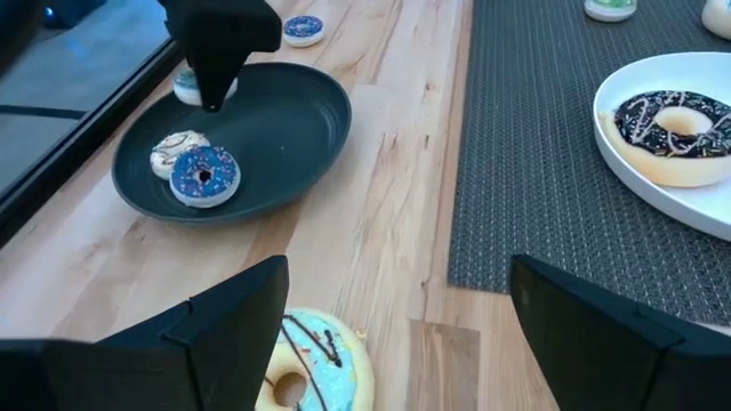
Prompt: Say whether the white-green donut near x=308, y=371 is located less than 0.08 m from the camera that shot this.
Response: No

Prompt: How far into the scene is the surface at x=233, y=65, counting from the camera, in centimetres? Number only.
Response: 27.3

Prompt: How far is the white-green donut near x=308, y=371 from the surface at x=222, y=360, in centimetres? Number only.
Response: 11.2

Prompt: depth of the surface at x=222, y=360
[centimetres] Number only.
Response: 6.9

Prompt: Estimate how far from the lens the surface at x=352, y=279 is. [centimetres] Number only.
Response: 23.2

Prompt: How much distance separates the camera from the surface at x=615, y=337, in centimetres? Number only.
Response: 6.6

